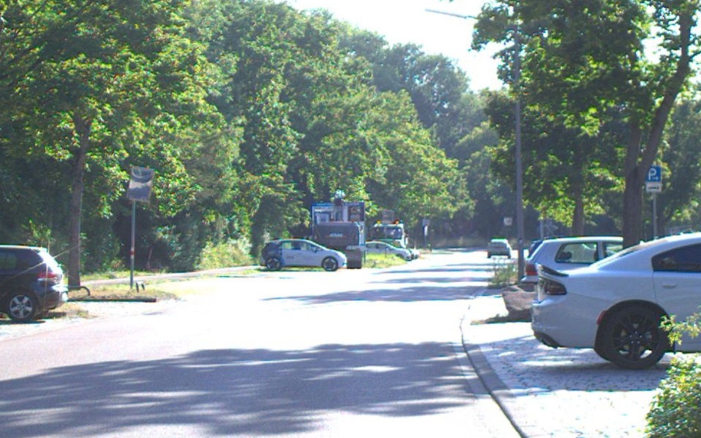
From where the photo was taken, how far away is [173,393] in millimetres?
24976

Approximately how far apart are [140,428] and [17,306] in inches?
1128

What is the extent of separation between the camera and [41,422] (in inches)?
828

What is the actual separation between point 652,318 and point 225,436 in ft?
30.5

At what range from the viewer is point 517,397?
2431 cm

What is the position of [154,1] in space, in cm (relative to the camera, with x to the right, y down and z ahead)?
(-401, -443, 5112)

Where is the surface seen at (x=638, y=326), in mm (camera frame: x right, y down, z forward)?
(3202, 1183, 27937)

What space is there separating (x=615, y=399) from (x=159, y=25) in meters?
31.2

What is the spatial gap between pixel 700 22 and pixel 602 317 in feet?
59.4

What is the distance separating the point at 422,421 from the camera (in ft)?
70.4

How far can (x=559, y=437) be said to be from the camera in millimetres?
19553

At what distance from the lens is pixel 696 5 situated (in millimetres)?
41778

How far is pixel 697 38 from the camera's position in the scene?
146ft

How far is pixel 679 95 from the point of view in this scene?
4487cm

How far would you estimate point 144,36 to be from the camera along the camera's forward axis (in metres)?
51.8

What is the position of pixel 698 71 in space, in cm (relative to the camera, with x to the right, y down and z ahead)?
(620, -261, 4500)
